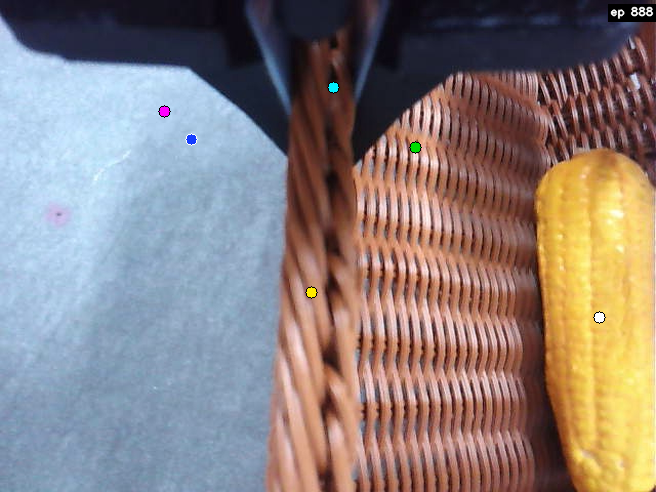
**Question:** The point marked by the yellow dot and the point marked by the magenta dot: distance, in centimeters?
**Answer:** I'd say 20.8 centimetres.

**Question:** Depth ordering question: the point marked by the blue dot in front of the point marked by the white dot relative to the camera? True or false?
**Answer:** False.

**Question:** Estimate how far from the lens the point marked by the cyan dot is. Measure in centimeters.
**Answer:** Maybe 9.8 centimetres.

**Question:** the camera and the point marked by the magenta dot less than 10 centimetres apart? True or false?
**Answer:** False.

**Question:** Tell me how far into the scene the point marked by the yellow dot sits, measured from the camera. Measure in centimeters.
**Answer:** Its depth is about 8.8 centimetres.

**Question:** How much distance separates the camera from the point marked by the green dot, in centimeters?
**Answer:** Its depth is about 18.9 centimetres.

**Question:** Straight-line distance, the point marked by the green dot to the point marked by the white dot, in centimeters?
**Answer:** About 10.2 centimetres.

